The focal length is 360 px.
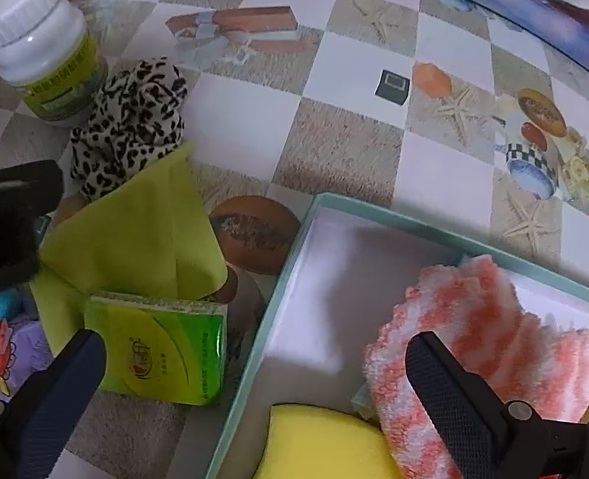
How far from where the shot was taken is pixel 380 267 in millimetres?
181

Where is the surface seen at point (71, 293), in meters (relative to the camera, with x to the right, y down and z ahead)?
(-0.098, 0.025, 0.138)

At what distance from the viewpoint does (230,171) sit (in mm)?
191

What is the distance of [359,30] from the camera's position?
224 mm

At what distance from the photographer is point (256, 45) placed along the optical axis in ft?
0.703

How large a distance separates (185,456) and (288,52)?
246 millimetres

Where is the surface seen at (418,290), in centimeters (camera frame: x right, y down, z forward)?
(5.1, 2.1, 14.1)

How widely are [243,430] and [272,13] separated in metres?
0.264

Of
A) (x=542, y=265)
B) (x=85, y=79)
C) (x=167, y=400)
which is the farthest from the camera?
(x=542, y=265)

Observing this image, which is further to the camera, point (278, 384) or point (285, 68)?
point (285, 68)

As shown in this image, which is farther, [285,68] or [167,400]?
[285,68]

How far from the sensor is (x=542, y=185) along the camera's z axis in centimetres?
20.7

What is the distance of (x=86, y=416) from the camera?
6.00 inches

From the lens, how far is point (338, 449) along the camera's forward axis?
13.2 centimetres

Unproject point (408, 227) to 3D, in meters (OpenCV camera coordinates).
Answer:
(0.054, -0.005, 0.167)

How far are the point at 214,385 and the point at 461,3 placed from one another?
0.344 metres

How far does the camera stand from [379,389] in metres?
0.131

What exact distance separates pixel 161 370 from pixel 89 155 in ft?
0.377

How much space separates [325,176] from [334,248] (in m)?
0.041

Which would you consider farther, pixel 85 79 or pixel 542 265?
pixel 542 265

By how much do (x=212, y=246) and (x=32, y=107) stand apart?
0.139 metres

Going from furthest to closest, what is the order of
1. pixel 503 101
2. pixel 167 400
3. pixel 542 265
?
pixel 503 101 > pixel 542 265 > pixel 167 400

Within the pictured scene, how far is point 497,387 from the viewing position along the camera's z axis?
0.114m
